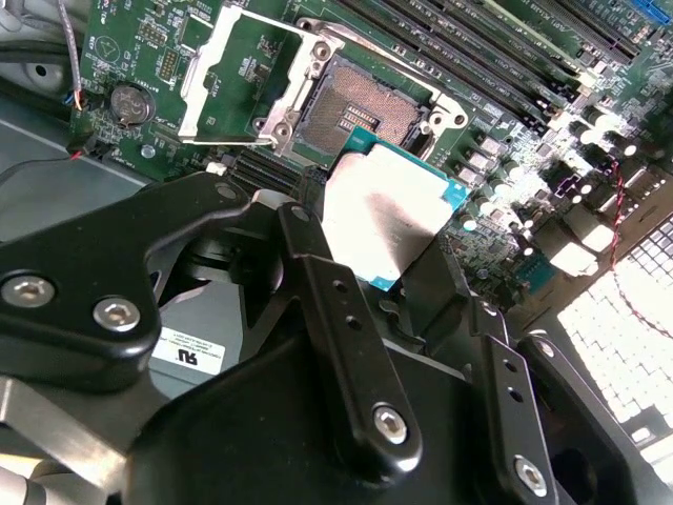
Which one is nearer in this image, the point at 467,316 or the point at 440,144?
the point at 467,316

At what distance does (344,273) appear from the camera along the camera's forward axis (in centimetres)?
9.4

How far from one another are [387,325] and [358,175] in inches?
6.01

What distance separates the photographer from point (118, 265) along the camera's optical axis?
7.1 cm

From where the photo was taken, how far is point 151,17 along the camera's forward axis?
203mm

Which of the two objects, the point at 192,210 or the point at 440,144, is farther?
the point at 440,144

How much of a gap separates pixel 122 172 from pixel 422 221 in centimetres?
18.9

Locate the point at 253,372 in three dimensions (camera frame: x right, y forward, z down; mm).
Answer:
(-13, 68, 20)

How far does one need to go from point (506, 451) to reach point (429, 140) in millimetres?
188

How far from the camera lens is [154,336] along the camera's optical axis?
0.064m

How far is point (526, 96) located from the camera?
0.217 meters

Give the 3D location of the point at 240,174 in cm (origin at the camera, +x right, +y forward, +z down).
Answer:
(-5.6, 24.7, -4.5)

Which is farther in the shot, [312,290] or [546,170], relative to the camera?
[546,170]

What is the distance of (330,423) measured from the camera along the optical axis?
6.6 cm

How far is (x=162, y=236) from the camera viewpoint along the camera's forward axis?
0.082 m

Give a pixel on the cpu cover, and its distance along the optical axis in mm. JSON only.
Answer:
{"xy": [237, 75], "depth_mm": 218}

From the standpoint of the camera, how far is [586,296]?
24.8cm

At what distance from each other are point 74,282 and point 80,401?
0.018 metres
